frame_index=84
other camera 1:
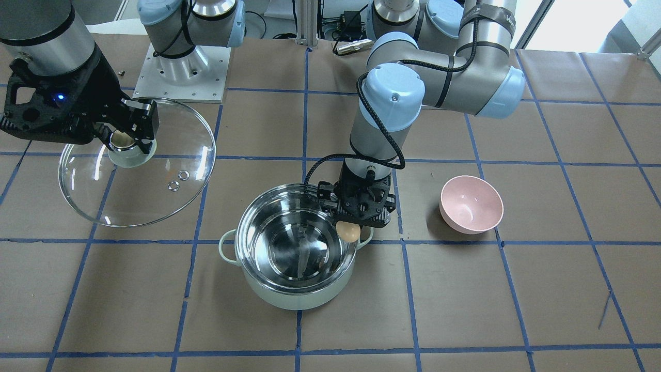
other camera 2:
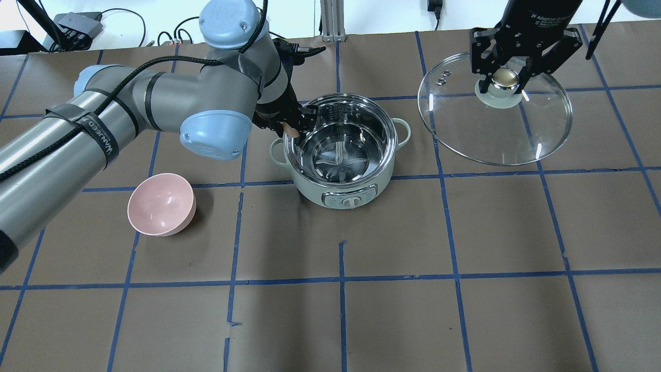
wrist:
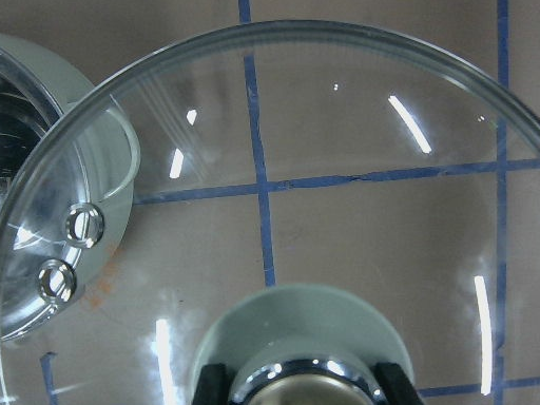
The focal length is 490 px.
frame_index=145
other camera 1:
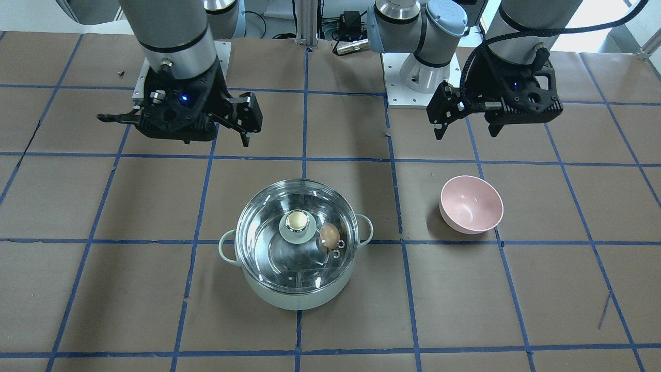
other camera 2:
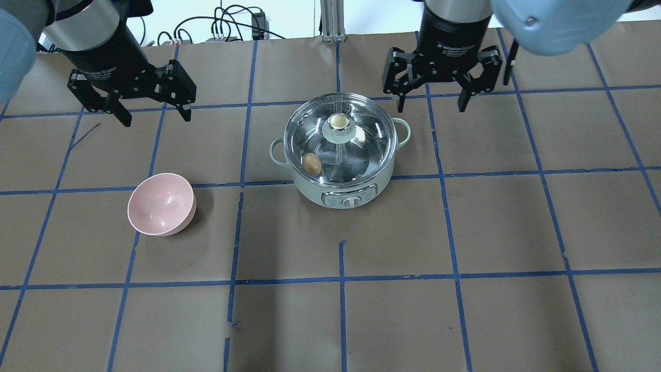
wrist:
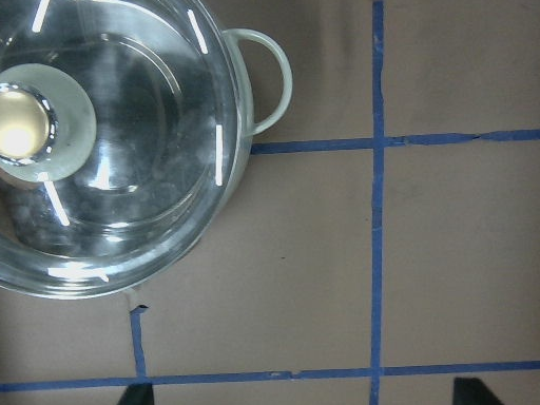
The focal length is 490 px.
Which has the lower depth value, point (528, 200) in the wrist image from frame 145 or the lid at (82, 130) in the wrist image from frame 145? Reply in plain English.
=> Closer: the lid at (82, 130) in the wrist image from frame 145
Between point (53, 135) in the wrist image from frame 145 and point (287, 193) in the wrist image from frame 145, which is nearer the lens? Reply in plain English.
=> Going with point (53, 135) in the wrist image from frame 145.
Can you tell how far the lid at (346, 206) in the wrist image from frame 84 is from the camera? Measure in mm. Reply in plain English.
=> I'd estimate 484 mm.
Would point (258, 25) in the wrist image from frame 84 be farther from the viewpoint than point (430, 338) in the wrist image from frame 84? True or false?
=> false
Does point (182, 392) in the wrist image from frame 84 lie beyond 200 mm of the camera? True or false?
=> true
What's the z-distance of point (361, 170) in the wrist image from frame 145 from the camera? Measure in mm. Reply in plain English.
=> Maybe 466 mm.
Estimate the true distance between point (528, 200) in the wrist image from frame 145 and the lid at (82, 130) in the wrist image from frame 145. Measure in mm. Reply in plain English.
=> 404 mm or so.
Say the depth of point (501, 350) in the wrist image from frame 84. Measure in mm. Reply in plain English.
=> I'd estimate 514 mm.
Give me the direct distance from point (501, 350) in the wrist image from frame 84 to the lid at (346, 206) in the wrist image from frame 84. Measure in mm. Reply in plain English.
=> Looks like 228 mm.
